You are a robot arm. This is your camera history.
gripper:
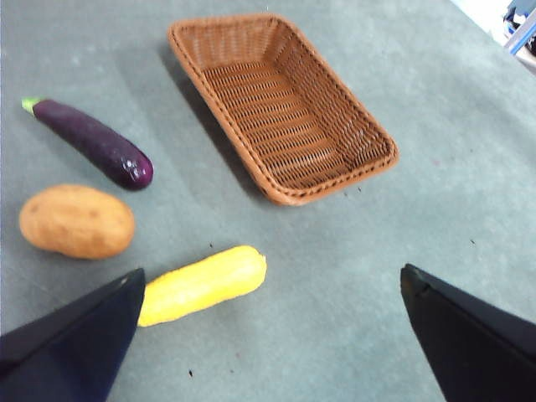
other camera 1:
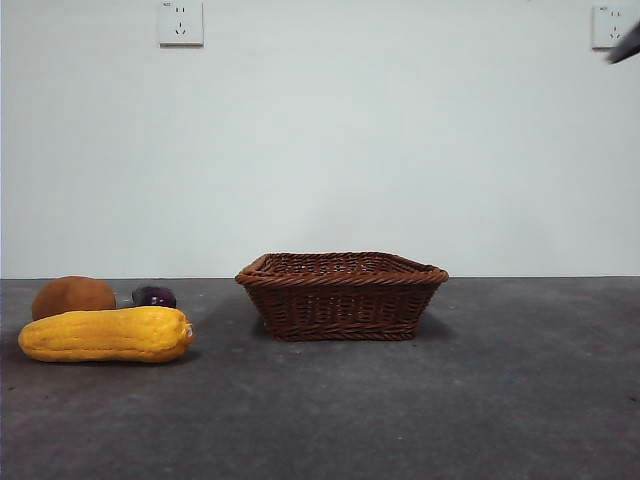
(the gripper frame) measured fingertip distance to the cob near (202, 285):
8.5 inches
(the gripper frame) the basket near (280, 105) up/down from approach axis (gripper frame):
up 0.4 inches
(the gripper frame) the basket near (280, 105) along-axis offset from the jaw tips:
17.4 inches
